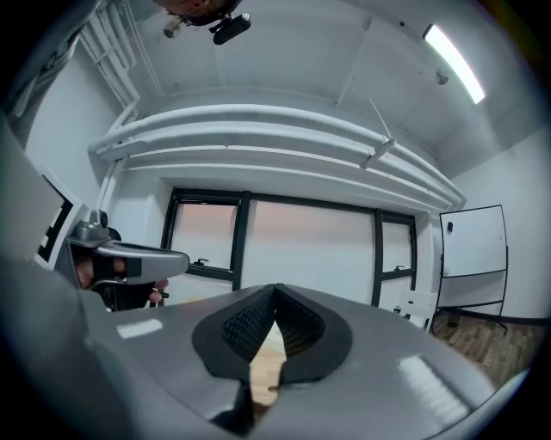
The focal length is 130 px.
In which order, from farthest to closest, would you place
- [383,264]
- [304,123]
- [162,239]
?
[383,264] → [162,239] → [304,123]

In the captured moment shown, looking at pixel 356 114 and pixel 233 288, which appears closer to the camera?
pixel 233 288

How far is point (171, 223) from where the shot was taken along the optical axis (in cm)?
118.6

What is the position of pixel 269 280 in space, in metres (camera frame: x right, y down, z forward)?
(-0.086, 0.615, 1.242)

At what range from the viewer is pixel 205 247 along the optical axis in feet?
4.057

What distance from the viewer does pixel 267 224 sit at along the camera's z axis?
1349 millimetres

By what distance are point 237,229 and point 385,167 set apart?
1.519 m

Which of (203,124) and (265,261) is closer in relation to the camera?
(203,124)

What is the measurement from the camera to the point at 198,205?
4.250 ft

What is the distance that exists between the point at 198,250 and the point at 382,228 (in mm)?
2234

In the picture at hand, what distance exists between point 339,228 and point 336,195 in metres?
0.408

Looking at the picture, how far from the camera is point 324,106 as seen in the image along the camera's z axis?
4.245 ft

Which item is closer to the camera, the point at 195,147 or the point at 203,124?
the point at 203,124

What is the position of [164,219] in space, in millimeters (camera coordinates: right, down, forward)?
(-1215, -8, 1125)

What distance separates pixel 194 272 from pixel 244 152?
1.255 m

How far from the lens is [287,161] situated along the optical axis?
110.7cm

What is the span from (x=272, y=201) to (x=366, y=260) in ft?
4.423

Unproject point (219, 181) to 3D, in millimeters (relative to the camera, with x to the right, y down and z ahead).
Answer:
(-533, -358, 1114)

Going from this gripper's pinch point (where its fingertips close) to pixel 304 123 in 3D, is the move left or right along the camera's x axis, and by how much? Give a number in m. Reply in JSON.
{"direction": "right", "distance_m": 0.174}

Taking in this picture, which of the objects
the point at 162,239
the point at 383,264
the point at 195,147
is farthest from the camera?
the point at 383,264

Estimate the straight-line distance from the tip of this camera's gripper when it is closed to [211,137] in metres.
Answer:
1.078

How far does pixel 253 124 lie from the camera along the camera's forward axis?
778mm

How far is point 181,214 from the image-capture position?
4.149 feet

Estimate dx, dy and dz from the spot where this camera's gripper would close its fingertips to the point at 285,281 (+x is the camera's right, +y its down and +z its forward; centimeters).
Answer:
(8.8, 57.7, 114.8)

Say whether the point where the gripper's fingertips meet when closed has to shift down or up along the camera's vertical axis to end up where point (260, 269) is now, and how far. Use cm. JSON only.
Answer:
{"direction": "down", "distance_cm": 44.7}

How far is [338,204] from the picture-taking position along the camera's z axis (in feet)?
4.750

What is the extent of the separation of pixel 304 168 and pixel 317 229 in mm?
672
